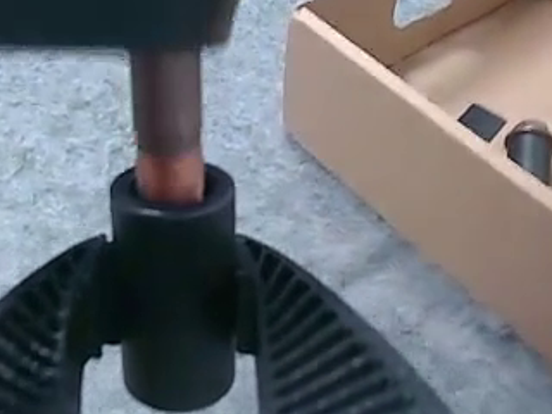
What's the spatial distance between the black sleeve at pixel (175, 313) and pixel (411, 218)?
Approximately 19.1 cm

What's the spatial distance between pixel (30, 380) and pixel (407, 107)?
Approximately 21.3 cm

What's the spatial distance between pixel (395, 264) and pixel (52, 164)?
Approximately 15.2 cm

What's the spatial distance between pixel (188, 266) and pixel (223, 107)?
Approximately 24.2 cm

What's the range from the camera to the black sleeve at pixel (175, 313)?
Approximately 12.1 cm

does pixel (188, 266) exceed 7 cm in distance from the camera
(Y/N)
Y

